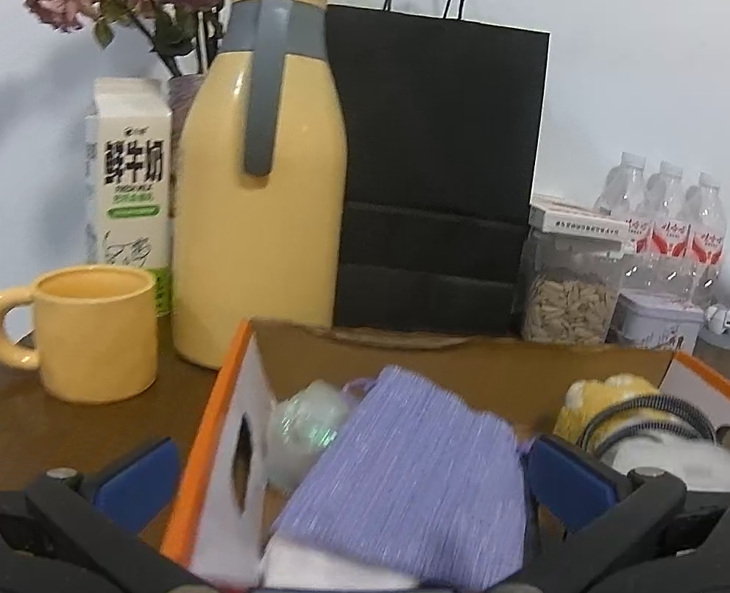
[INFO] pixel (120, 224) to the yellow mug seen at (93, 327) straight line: 0.173 meters
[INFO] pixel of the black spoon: Black spoon not visible
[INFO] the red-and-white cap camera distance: No red-and-white cap visible
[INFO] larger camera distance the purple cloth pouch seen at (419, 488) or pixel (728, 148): Pixel (728, 148)
